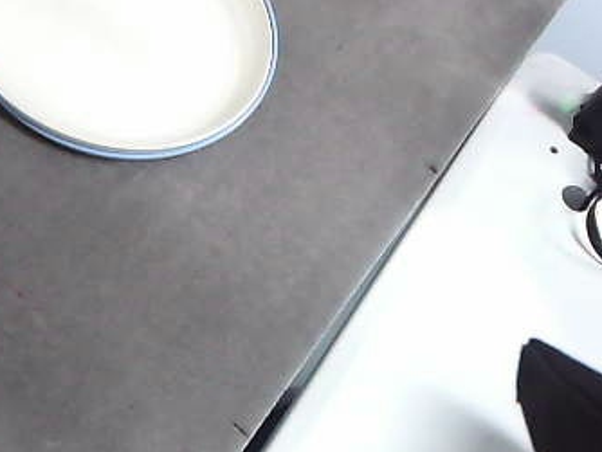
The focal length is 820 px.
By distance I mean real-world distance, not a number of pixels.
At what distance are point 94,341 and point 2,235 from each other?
0.080 m

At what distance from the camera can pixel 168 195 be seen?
1.621 feet

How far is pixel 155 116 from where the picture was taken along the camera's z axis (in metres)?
0.502

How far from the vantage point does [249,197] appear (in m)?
0.511

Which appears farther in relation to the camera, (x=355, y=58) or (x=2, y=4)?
(x=355, y=58)

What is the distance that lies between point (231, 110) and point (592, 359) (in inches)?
10.74

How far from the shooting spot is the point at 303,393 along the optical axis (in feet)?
1.554

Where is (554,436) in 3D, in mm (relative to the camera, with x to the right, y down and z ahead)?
(33, 28, 115)

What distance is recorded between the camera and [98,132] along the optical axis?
1.596 ft

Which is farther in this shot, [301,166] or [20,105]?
[301,166]

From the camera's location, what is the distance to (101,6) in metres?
0.523

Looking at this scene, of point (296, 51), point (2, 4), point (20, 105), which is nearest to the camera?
point (20, 105)

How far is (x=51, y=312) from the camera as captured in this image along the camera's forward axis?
0.444 metres

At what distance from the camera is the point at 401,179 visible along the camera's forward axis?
55.1 centimetres

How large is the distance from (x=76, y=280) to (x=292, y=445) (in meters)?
0.150

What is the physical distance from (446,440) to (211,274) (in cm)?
16.3

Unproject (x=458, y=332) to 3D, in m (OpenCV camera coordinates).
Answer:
(0.095, 0.064, 0.519)

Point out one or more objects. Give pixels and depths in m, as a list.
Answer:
- white plate [112, 18]: 0.522 m
